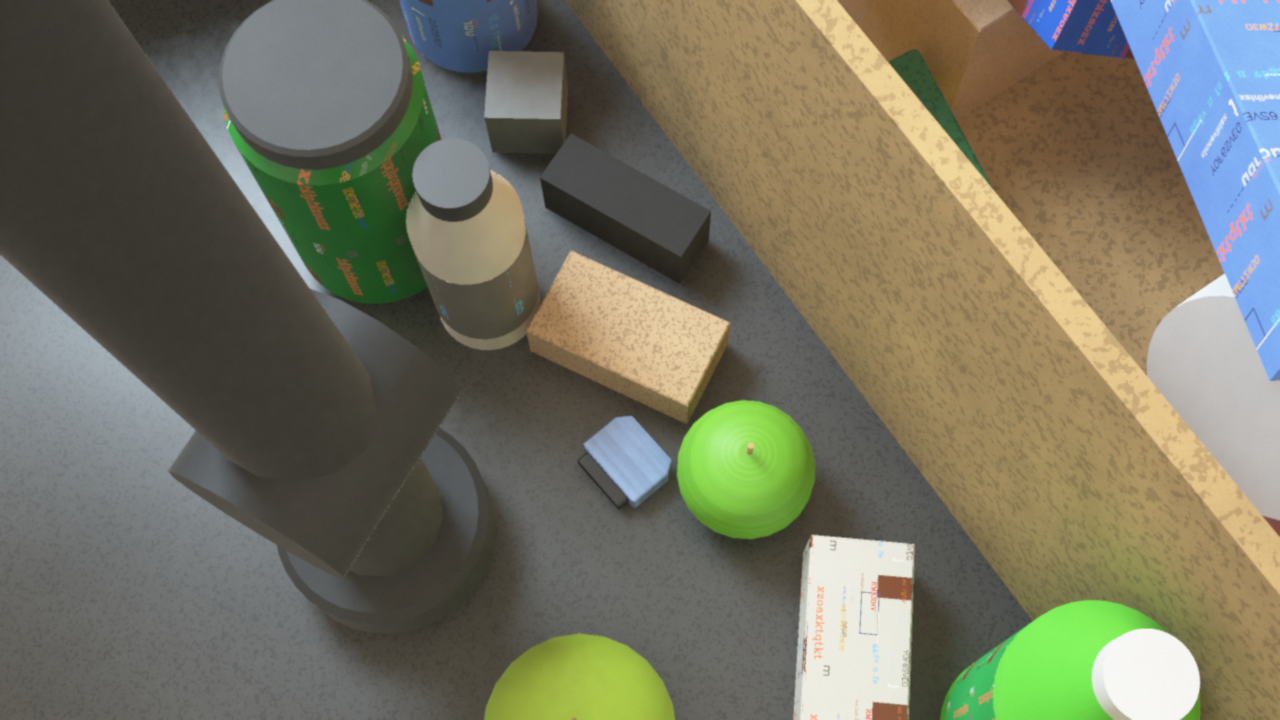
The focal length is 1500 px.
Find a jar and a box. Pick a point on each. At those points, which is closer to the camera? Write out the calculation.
Jar: at (333, 137), depth ≈ 57.2 cm
Box: at (628, 336), depth ≈ 67.6 cm
Depths: 57.2 < 67.6
Closer to the camera: jar
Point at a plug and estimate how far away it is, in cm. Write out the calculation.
Position in the image: (625, 462)
Opposite edges: (598, 432), (651, 493)
Apparent size = sqrt((651 - 598)^2 + (493 - 432)^2) = 81 px
Actual size ≈ 3.7 cm
Distance from the camera = focal length * actual size / apparent size = 1500 * 3.7 / 81 = 68.5 cm
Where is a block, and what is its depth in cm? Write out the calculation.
Position in the image: (625, 208)
Opposite edges: (549, 165), (701, 250)
Apparent size = sqrt((701 - 549)^2 + (250 - 165)^2) = 174 px
Actual size ≈ 8.1 cm
Distance from the camera = focal length * actual size / apparent size = 1500 * 8.1 / 174 = 69.8 cm
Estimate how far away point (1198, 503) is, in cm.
45.6
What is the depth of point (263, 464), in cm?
47.4
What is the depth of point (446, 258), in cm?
61.0
